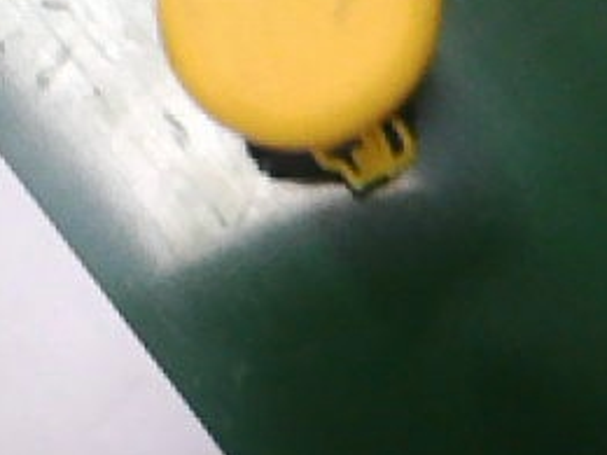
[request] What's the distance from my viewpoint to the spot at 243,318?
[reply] 22.5 cm
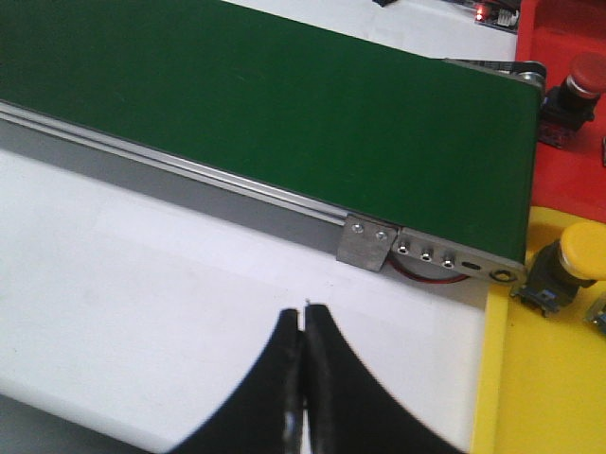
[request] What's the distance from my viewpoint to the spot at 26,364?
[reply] 30.4 cm
